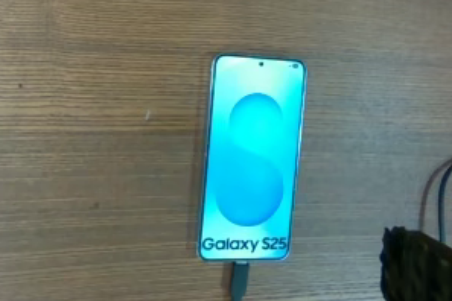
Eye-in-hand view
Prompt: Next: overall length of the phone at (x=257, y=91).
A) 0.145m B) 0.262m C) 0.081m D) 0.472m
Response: A) 0.145m

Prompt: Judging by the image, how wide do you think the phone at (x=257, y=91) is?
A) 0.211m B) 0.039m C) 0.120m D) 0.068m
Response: D) 0.068m

